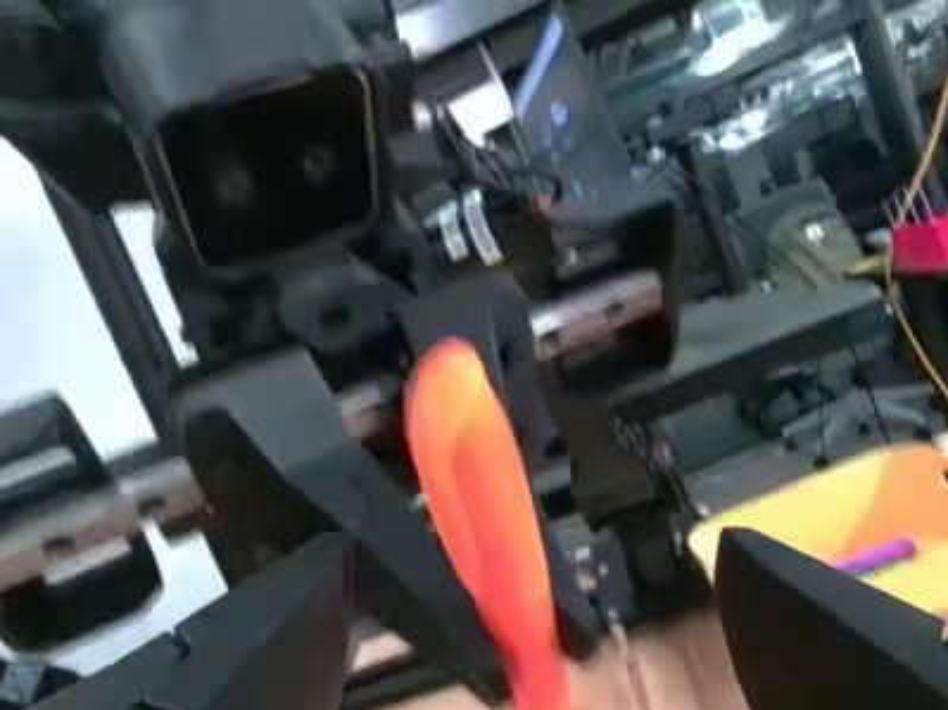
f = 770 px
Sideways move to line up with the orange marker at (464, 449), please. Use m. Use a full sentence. The lateral offset of the orange marker at (464, 449) from the gripper fingertips is 0.012 meters left.
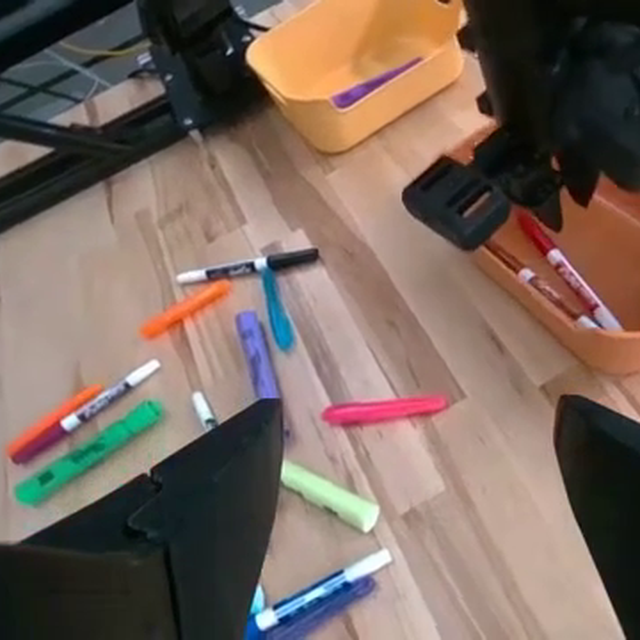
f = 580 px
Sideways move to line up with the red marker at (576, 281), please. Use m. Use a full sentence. The lateral offset of the red marker at (576, 281) from the gripper fingertips is 0.139 meters right.
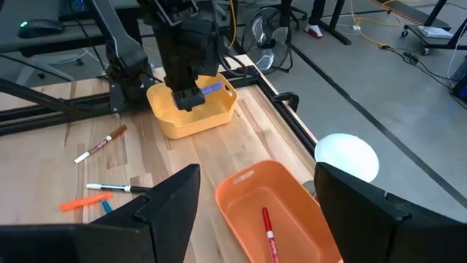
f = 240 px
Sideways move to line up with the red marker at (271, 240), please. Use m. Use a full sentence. The lateral offset of the red marker at (271, 240) from the gripper fingertips is 0.048 meters right.
